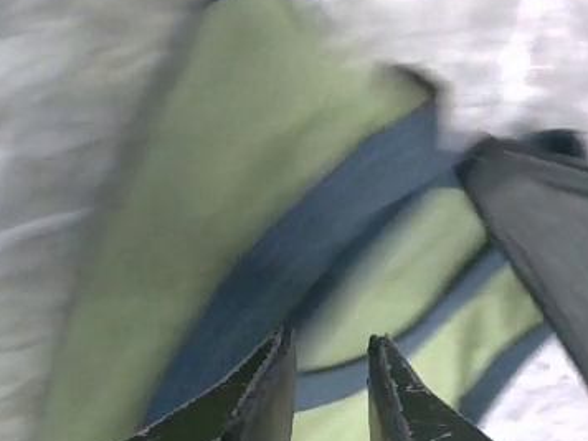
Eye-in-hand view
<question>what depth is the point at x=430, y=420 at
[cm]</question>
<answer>Depth: 9 cm.</answer>
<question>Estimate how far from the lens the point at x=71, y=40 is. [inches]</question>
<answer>I'd say 6 in.</answer>
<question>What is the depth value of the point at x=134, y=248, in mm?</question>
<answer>The point at x=134, y=248 sits about 187 mm away.</answer>
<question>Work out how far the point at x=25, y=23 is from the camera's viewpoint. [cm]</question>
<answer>Estimated at 15 cm.</answer>
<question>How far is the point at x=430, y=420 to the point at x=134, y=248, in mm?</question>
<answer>~118 mm</answer>
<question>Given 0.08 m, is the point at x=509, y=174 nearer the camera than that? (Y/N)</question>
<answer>N</answer>
